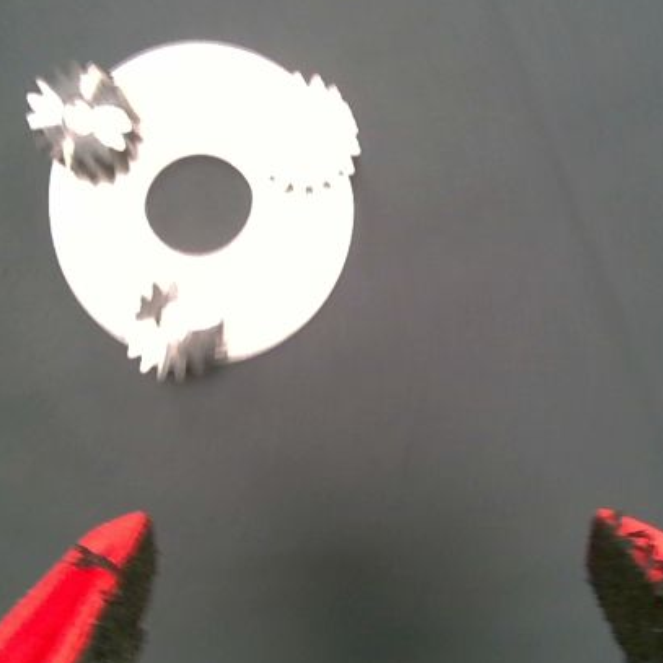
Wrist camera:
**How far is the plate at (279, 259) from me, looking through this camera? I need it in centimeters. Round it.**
approximately 28cm

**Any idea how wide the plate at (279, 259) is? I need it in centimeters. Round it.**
approximately 14cm

